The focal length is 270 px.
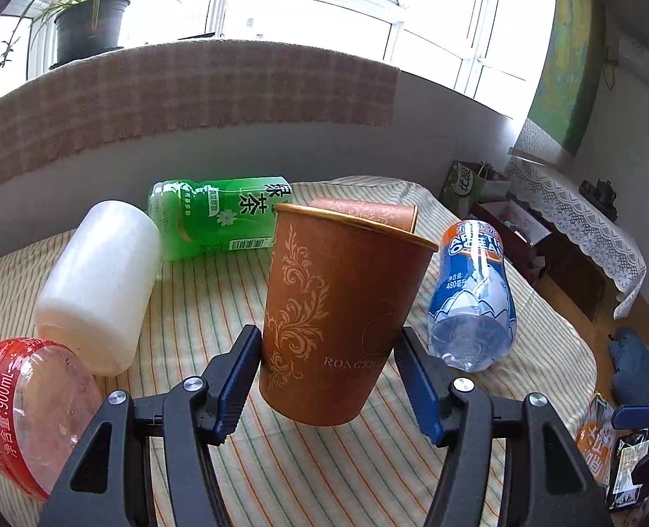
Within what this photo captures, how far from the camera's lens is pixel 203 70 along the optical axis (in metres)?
0.261

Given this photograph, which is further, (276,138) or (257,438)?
(276,138)

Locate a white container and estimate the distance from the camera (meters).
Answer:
(99, 283), 0.104 meters

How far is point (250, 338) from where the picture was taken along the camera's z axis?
0.338 ft

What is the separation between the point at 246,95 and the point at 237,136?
0.061m

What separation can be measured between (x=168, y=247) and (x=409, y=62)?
1591 mm

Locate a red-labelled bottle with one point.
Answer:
(19, 412)

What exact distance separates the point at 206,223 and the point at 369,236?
5.71 inches

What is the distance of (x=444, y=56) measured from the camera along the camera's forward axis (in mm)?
1213

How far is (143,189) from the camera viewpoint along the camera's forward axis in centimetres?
31.6

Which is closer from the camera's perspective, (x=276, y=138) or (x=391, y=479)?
(x=391, y=479)

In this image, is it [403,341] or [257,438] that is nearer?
[403,341]

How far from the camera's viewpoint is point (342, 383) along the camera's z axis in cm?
9.5

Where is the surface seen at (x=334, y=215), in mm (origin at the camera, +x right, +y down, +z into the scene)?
(3, -15, 81)

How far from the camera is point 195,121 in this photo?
0.303 m

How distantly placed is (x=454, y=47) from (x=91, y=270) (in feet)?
6.468

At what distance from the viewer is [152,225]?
0.512 feet

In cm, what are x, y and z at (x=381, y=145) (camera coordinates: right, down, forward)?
(11.2, -23.2, 49.4)

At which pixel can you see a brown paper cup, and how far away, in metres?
(338,310), 0.087 metres

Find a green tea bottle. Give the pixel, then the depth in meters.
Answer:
[218, 217], 0.189 meters

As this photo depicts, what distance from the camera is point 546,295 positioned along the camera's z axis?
0.698 m
